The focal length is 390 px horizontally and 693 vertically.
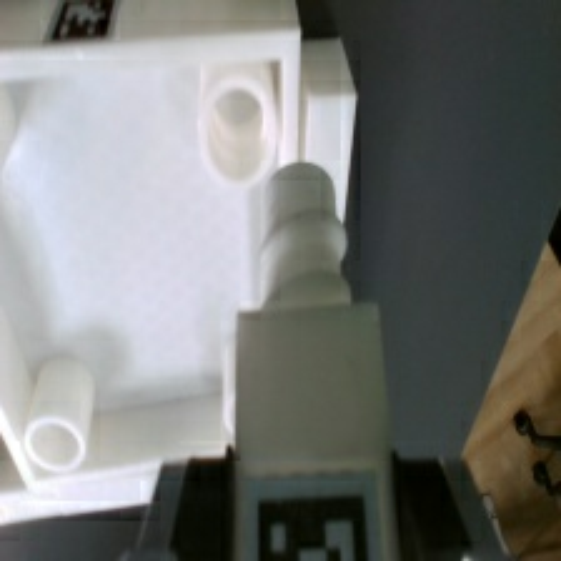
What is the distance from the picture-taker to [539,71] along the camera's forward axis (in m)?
0.206

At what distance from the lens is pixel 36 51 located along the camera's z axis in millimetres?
141

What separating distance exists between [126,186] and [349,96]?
0.373ft

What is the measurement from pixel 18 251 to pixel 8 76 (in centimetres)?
8.4

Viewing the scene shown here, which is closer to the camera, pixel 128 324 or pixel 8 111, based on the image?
pixel 8 111

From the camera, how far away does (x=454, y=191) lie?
231 millimetres

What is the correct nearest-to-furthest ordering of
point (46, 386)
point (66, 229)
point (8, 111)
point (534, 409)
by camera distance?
point (8, 111)
point (66, 229)
point (46, 386)
point (534, 409)

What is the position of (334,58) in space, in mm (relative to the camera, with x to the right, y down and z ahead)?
(22, -55, 177)

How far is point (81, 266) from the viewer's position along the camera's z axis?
0.216m

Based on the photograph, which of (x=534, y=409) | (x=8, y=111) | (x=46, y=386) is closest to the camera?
(x=8, y=111)

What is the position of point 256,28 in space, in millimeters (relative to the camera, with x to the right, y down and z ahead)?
(-11, -54, 154)

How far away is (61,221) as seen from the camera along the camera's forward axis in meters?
0.203

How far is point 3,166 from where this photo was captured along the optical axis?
0.617 feet

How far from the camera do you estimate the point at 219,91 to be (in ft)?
0.519

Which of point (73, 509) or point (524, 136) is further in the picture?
point (73, 509)

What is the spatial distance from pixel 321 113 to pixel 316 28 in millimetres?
29

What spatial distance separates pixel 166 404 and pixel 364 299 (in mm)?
136

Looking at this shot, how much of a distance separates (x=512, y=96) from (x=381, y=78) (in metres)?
0.073

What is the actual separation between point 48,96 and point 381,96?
0.156 m

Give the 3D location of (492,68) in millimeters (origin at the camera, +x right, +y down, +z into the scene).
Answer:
(105, -59, 202)

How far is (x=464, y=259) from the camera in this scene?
0.254 m

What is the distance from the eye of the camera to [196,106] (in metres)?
0.187

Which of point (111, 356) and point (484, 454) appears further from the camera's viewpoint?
point (484, 454)
